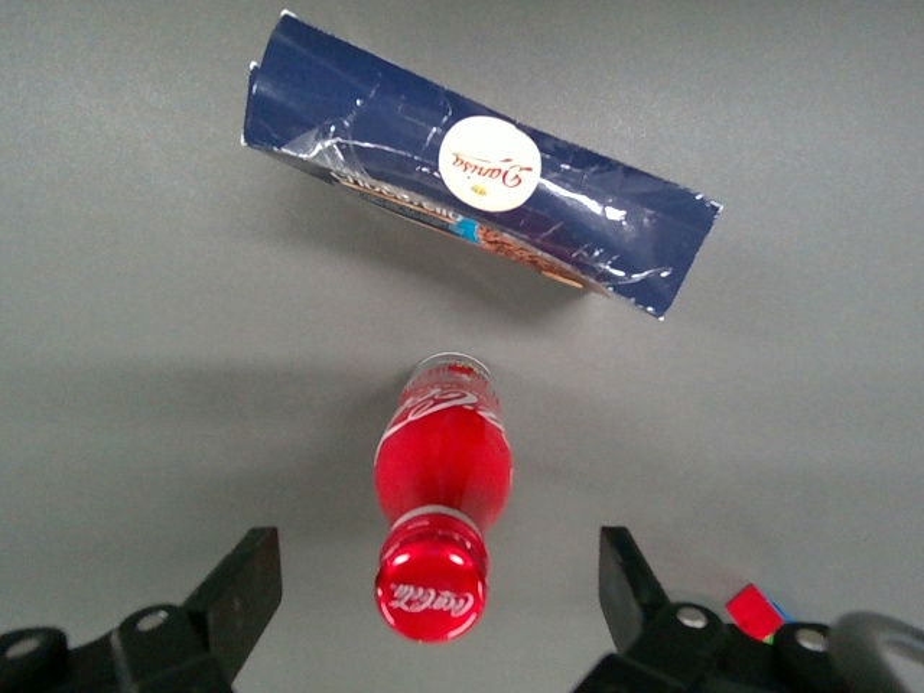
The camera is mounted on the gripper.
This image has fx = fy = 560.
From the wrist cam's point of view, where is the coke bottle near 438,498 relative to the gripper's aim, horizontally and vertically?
0.0 inches right and 0.3 inches up.
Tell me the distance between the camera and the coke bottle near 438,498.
6.5 inches.
